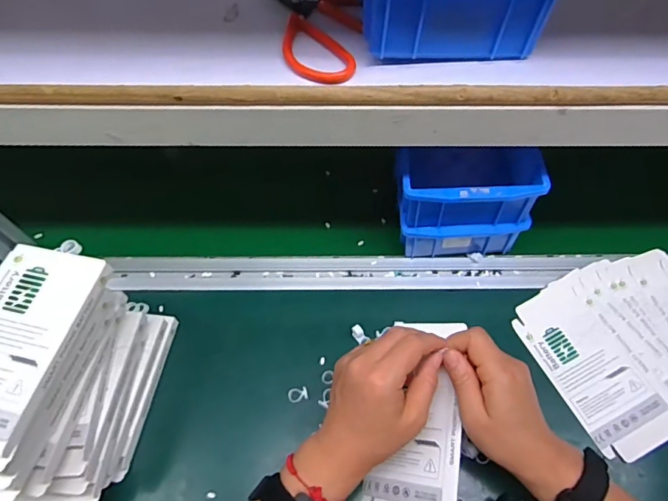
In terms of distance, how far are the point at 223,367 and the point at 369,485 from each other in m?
0.183

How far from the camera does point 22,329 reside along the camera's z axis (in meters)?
0.352

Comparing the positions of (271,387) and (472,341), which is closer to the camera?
(472,341)

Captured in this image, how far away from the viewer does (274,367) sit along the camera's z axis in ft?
1.543

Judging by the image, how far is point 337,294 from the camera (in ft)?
1.642

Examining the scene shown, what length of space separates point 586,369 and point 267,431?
314 mm

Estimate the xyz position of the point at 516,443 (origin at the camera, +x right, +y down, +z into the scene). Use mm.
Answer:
(140, 148, 340)

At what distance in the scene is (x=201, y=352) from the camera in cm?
48.4

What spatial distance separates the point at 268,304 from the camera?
1.669ft

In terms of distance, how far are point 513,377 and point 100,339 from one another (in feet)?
1.097

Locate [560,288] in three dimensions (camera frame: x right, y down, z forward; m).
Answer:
(0.242, 0.040, 0.479)

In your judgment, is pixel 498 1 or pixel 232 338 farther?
pixel 232 338

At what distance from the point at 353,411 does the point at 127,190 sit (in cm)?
42.2

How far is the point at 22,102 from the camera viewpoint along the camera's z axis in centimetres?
36.4

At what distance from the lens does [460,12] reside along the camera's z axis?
308mm

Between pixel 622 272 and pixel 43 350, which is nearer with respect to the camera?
pixel 43 350

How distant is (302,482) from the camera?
13.40 inches

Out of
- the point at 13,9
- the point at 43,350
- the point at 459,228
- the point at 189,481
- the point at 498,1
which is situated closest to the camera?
the point at 498,1

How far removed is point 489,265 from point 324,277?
7.33 inches

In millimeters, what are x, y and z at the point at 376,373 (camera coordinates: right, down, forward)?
(32, 91, 339)

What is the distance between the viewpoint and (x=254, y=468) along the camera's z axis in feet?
1.372

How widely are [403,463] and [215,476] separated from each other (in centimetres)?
16.8

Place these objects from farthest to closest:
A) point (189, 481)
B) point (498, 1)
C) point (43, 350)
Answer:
point (189, 481)
point (43, 350)
point (498, 1)
